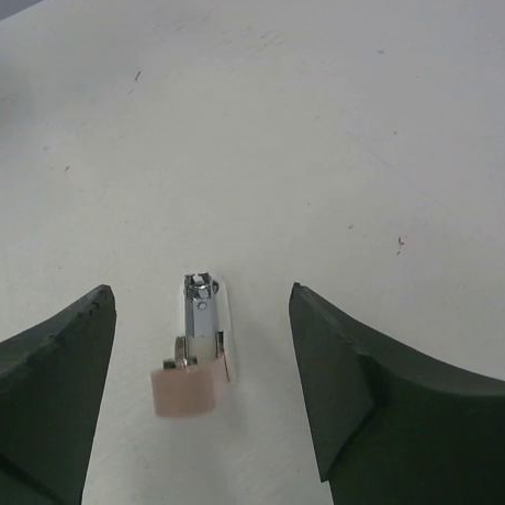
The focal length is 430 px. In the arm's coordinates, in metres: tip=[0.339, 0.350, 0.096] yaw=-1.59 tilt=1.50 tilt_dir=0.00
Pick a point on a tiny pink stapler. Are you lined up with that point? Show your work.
Tiny pink stapler: at (200, 346)
Where the gripper would land if lowered straight down: (235, 370)
Gap right in the picture: about -0.014 m
Gap up in the picture: about 0.007 m
Picture right, in the arm's axes = (cos(yaw), sin(yaw)) = (cos(-1.59), sin(-1.59)) = (-0.019, -1.000)
Picture up, in the arm's axes = (-sin(yaw), cos(yaw)) = (1.000, -0.019)
Move = gap right * picture right + gap up * picture up = -0.014 * (-0.019, -1.000) + 0.007 * (1.000, -0.019) = (0.007, 0.014) m
Target = tip + move = (0.339, 0.350) + (0.007, 0.014) = (0.346, 0.364) m
Length of the move = sqrt(0.007^2 + 0.014^2) = 0.016 m
Lined up (within 0.02 m)? 0.016 < 0.02, so yes
